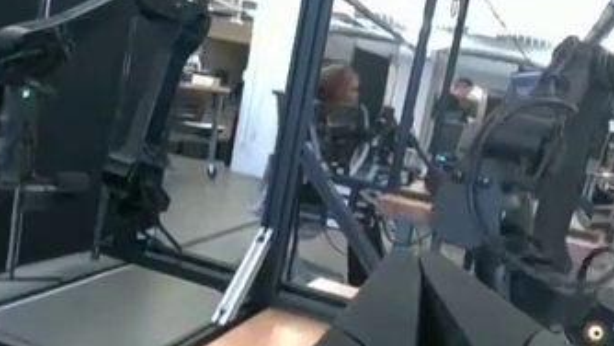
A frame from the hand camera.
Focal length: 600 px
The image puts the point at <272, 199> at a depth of 32 inches.
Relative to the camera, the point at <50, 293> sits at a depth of 107 inches.
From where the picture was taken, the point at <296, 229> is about 34 inches away.
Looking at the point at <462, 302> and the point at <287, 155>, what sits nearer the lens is the point at <462, 302>.
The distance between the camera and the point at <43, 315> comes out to 97 inches.
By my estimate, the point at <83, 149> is 119 inches from the camera.
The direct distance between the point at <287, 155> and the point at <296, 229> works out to 5 inches.
